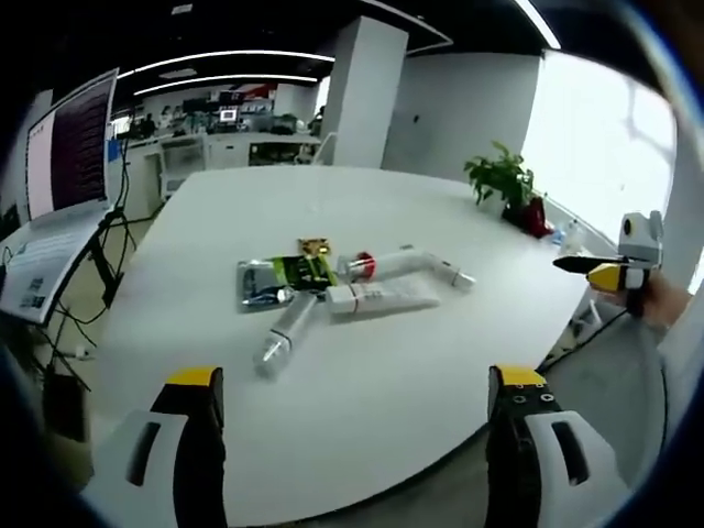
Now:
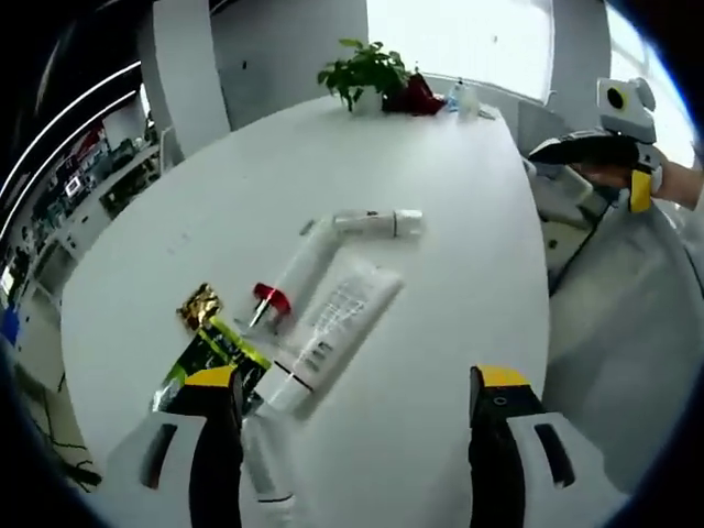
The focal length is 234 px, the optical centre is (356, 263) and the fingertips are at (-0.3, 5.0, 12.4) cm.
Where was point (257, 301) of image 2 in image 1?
[356, 258]
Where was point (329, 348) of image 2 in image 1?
[381, 297]
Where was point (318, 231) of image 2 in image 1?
[411, 252]
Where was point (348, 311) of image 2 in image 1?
[402, 292]
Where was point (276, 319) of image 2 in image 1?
[359, 275]
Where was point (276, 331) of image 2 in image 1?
[354, 280]
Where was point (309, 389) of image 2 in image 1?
[354, 310]
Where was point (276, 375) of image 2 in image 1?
[346, 289]
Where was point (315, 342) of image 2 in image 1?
[377, 290]
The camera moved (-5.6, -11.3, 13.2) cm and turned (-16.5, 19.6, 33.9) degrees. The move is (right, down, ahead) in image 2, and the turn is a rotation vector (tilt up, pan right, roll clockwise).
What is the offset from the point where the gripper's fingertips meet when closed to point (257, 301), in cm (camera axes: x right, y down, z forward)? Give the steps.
Same point in image 1: (356, 258)
Lens distortion: small
With the camera's turn undone = (356, 258) rotated by (16.5, -19.6, -33.9) degrees = (251, 215)
Shift in y = 215 - 301 = -86 px
Pixels from centre = 215 - 263 = -48 px
Depth = (focal length · move down - pixels from centre · move ahead) / shift = (234 · (-11.3) - (-48) · 13.2) / (-86) = (-2644.2 - (-633.6)) / (-86) = -2010.6 / (-86) = 23.4 cm
Right of the camera ≈ -10.7 cm
Down from the camera ≈ 4.1 cm
From the fingertips = (right, down, depth) - fingertips = (-10.7, 4.1, 23.4) - (-0.3, 5.0, 12.4) = (-10.4, -0.9, 11.0) cm
Between the fingers? no
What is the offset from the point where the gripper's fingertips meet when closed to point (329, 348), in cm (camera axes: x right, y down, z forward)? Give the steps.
Same point in image 1: (381, 297)
Lens distortion: small
With the camera's turn undone = (381, 297) rotated by (16.5, -19.6, -33.9) degrees = (299, 236)
Shift in y = 236 - 348 = -112 px
Pixels from centre = 236 - 263 = -27 px
Depth = (focal length · move down - pixels from centre · move ahead) / shift = (234 · (-11.3) - (-27) · 13.2) / (-112) = (-2644.2 - (-356.4)) / (-112) = -2287.8 / (-112) = 20.4 cm
Right of the camera ≈ -2.5 cm
Down from the camera ≈ 7.8 cm
From the fingertips = (right, down, depth) - fingertips = (-2.5, 7.8, 20.4) - (-0.3, 5.0, 12.4) = (-2.2, 2.8, 8.0) cm
Between the fingers? no
